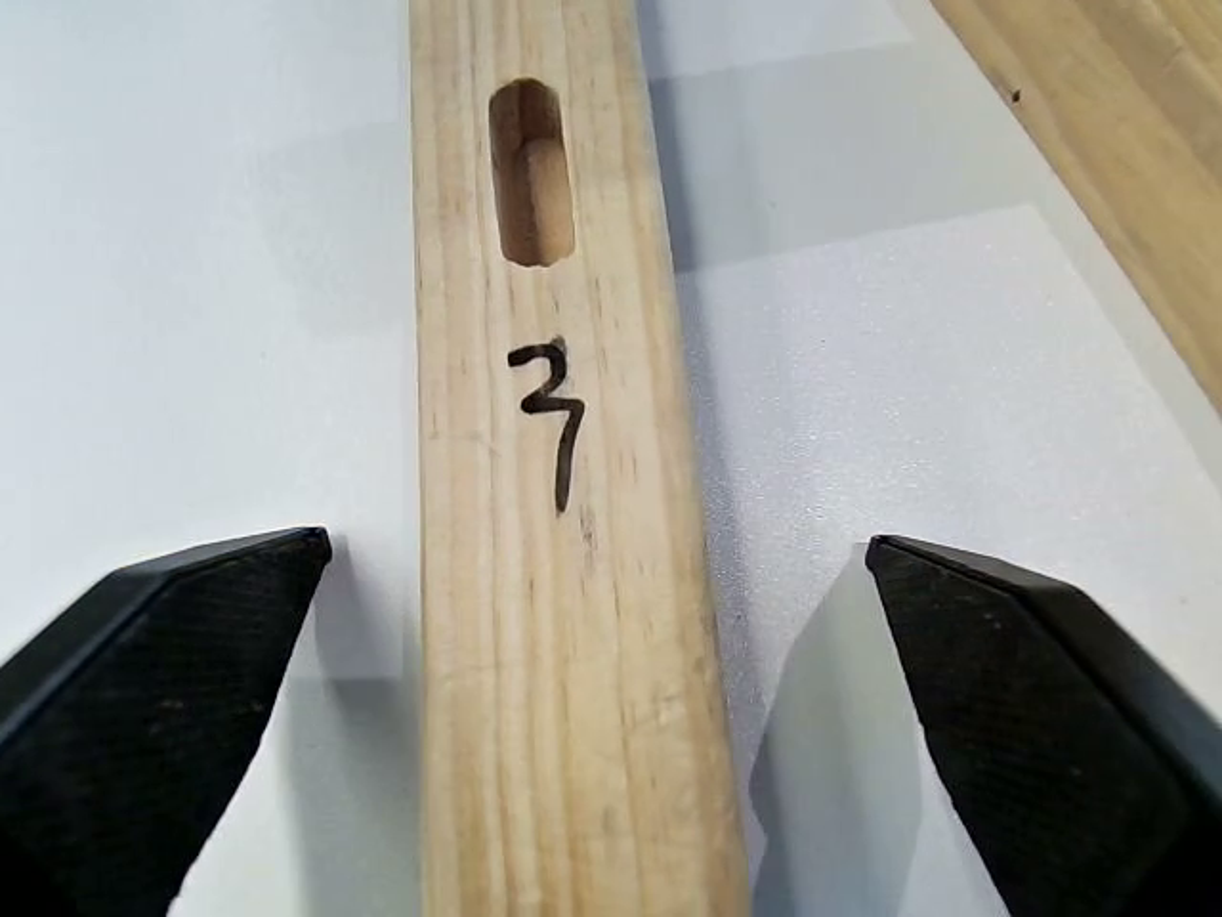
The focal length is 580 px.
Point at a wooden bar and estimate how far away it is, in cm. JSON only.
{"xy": [579, 772], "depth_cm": 6.7}
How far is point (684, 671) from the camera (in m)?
0.07
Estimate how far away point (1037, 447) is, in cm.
11.0
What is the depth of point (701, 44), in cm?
13.1
